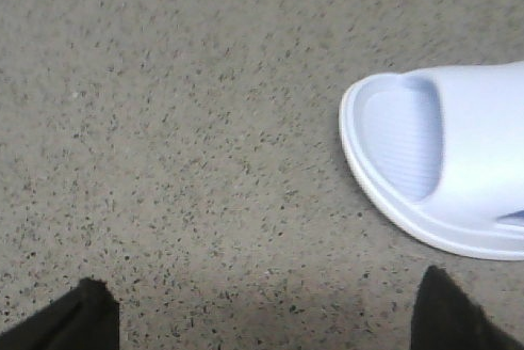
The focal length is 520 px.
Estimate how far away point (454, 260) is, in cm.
26.9
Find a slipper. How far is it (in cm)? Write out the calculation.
Position in the image: (487, 160)
Opposite edges: (475, 66), (486, 258)
Span in pixels = sqrt((486 - 475)^2 + (258 - 66)^2) = 192 px
True span: about 9.7 cm
Depth = focal length * true span / span in pixels = 520 * 9.7 / 192 = 26.3 cm
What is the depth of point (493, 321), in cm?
25.6
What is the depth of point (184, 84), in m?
0.309
